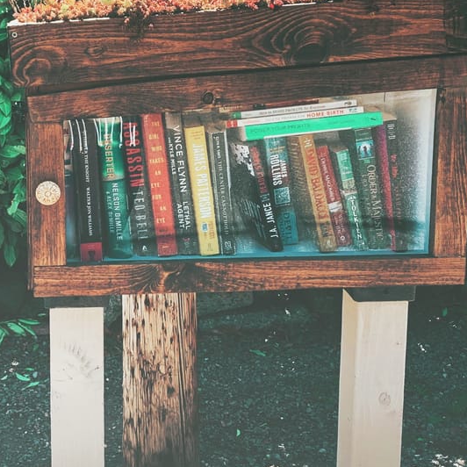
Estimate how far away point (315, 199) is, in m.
2.13
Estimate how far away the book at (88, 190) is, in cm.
207.0
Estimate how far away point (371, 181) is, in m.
2.13
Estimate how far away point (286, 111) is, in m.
2.08
